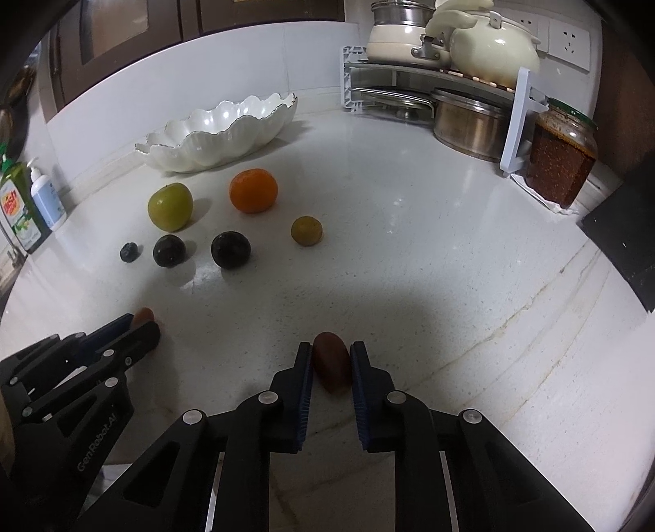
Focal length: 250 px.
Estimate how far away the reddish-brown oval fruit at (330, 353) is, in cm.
11.9
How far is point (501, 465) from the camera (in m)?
0.043
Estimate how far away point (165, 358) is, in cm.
12.9
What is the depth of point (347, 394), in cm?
11.7
